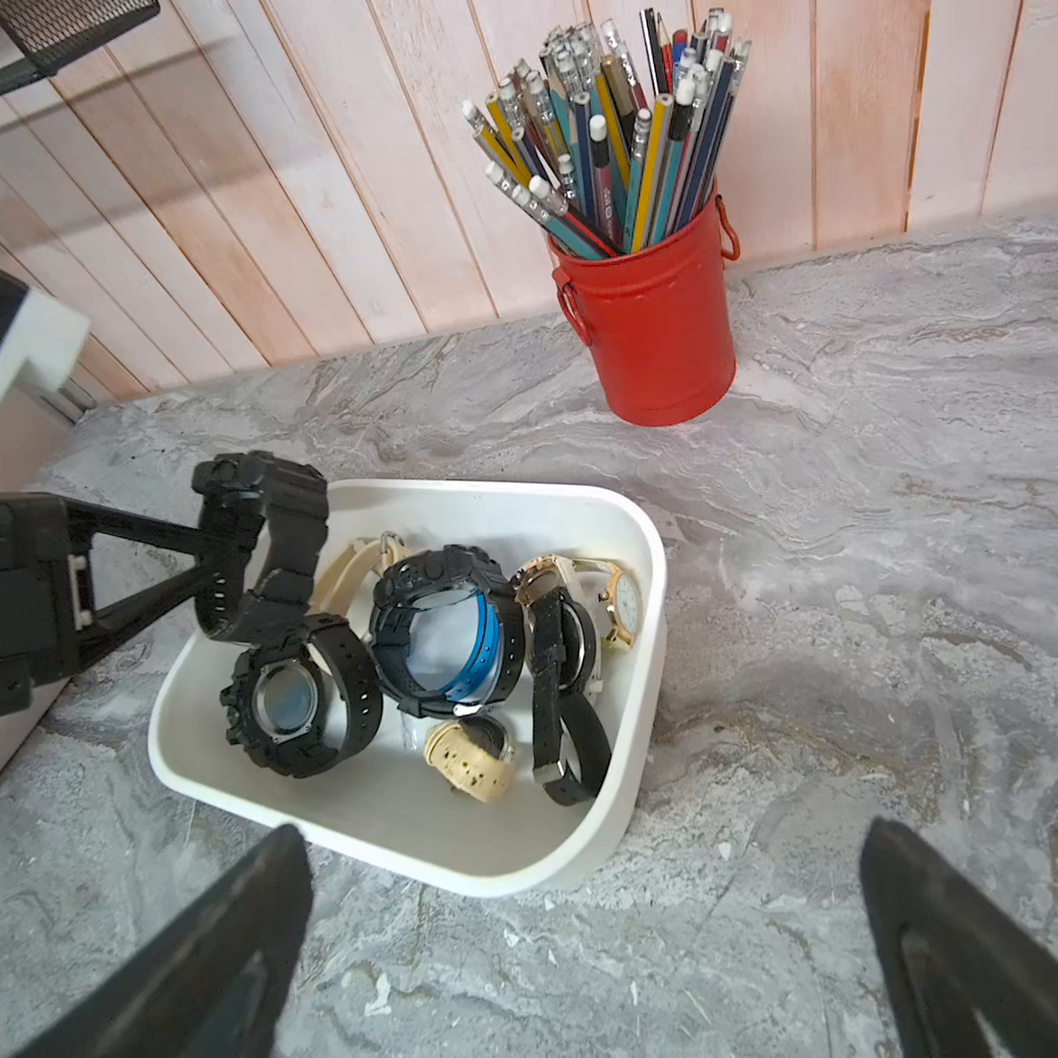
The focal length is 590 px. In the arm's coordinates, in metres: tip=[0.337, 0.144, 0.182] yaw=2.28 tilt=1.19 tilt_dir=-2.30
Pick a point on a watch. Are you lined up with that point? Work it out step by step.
Watch: pixel (260, 490)
Where the gripper would land if lowered vertically: (741, 976)
Error right in the image ≈ -0.172 m
Error up in the image ≈ 0.158 m
Image right, in the arm's axes = (cos(yaw), sin(yaw)) = (cos(2.28), sin(2.28)) = (-0.651, 0.759)
Image up, in the arm's axes = (-sin(yaw), cos(yaw)) = (-0.759, -0.651)
Move = error right × image right + error up × image up = -0.172 × (-0.651, 0.759) + 0.158 × (-0.759, -0.651) = (-0.008, -0.233) m
Target = tip + move = (0.337, 0.144) + (-0.008, -0.233) = (0.329, -0.089) m
Length of the move = √((-0.008)² + (-0.233)²) = 0.233 m
Lined up (within 0.02 m)? 0.233 ≥ 0.02, so no
